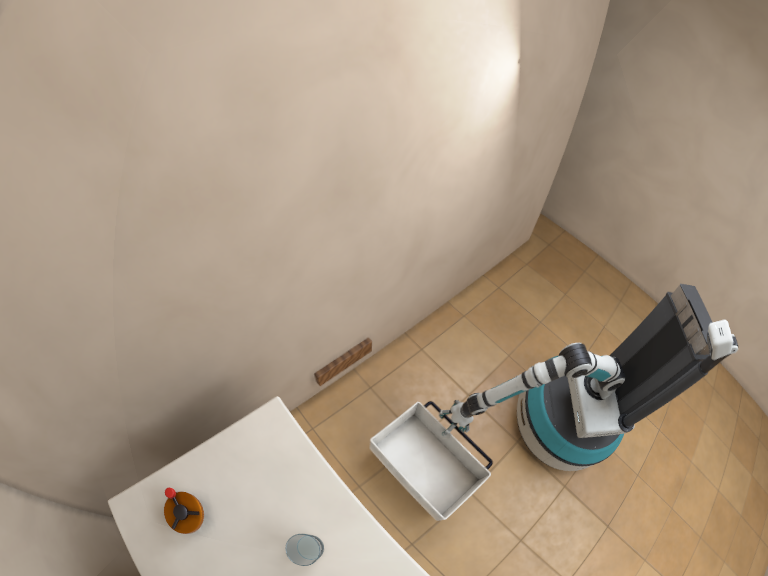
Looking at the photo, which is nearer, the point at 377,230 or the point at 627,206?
the point at 377,230

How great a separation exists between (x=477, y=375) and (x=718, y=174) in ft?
6.776

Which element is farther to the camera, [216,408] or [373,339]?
[373,339]

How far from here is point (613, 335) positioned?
6.437 ft

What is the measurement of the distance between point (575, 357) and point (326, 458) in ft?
3.777

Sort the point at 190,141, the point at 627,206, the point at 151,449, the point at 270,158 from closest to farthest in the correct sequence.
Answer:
1. the point at 190,141
2. the point at 270,158
3. the point at 151,449
4. the point at 627,206

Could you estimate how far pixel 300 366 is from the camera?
1382mm

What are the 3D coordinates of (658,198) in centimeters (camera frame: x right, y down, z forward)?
(193.2, -63.0, 183.4)

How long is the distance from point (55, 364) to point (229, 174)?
0.653 m

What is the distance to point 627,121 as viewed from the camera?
1.754 metres

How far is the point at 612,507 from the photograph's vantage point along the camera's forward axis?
1.255 meters

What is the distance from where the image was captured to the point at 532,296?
2147mm

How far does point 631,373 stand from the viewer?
1.154 meters

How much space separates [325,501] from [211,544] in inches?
12.74

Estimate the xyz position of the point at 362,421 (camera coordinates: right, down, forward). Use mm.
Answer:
(-104, 646, 1584)

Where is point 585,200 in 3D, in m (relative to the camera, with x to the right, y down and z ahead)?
(1.593, -0.692, 2.350)

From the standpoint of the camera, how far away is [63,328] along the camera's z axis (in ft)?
1.783

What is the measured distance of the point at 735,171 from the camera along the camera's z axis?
1262 mm

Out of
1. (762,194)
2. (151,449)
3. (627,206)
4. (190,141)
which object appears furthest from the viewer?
(627,206)

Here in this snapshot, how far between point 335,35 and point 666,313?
1.378 metres

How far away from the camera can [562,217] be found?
2.604 metres

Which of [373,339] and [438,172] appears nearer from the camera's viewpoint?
[438,172]

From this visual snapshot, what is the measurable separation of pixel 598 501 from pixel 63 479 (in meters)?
2.368
